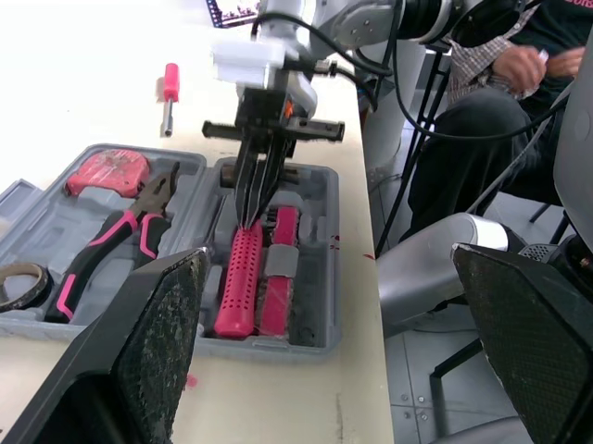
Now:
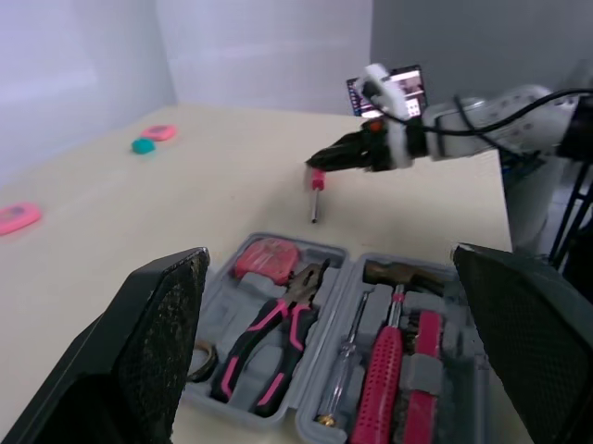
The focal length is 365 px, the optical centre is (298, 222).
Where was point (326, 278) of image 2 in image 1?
[180, 186]
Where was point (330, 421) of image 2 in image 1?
hidden
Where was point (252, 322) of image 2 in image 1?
[93, 237]
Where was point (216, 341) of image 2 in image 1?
[48, 263]
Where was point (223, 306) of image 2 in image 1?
[57, 226]
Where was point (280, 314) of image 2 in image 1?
[127, 225]
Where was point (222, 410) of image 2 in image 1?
[61, 330]
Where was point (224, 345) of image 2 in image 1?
[59, 265]
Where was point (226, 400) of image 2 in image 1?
[67, 321]
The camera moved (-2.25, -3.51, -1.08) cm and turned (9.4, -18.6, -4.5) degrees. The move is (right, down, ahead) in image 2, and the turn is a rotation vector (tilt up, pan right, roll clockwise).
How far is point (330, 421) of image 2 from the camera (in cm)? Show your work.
In image 1: hidden, so can't triangulate
Depth by eye ≈ 23.6 cm
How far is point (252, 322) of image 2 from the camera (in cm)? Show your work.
In image 1: (93, 237)
Lens distortion: small
Without the rotation = (93, 237) rotated by (-9.4, 18.6, 4.5) degrees = (224, 283)
Parallax in y = 283 − 322 = -39 px
Pixels from centre = 283 − 222 = 61 px
Depth = (focal length × move down − pixels from centre × move ahead) / parallax = (365 × (-3.51) − 61 × (-1.08)) / (-39) = (-1281.15 − (-65.88)) / (-39) = -1215.27 / (-39) = 31.2 cm
